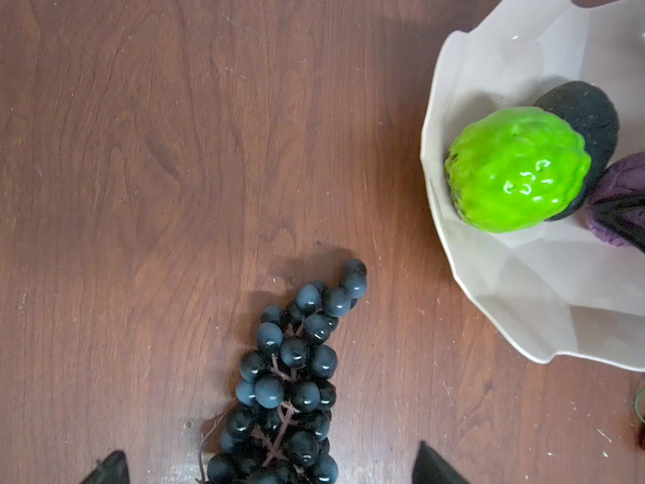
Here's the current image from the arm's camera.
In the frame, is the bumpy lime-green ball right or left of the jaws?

right

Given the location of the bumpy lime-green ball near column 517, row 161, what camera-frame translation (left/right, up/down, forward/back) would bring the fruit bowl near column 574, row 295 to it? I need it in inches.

left by 2.3 in / up by 3.3 in / back by 1.0 in

